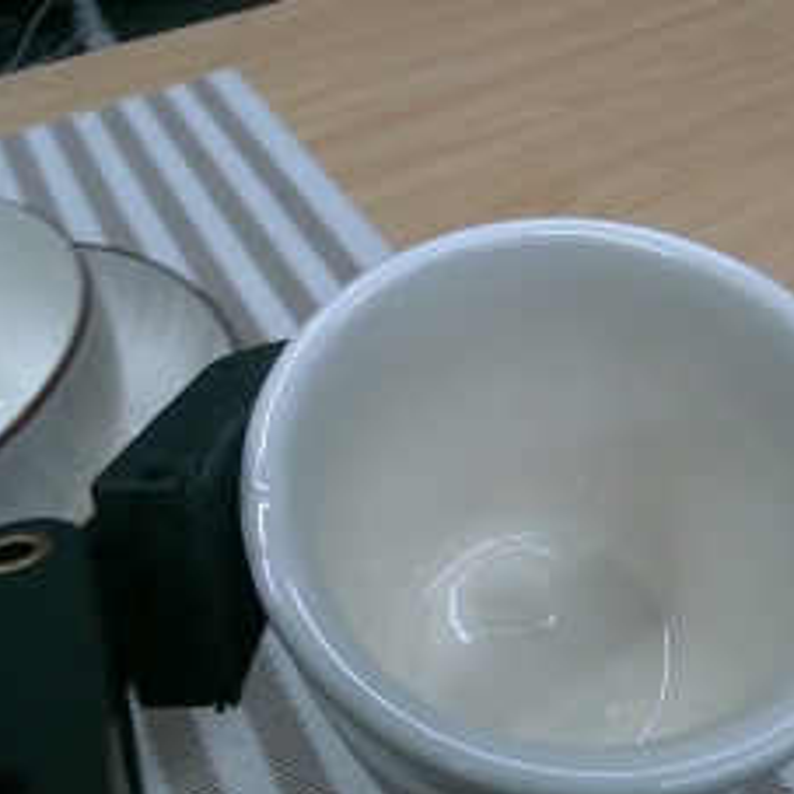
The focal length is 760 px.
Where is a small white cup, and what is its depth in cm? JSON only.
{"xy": [582, 480], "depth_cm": 11.8}
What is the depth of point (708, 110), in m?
0.366
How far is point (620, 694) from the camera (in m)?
0.108
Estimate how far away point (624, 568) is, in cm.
12.0
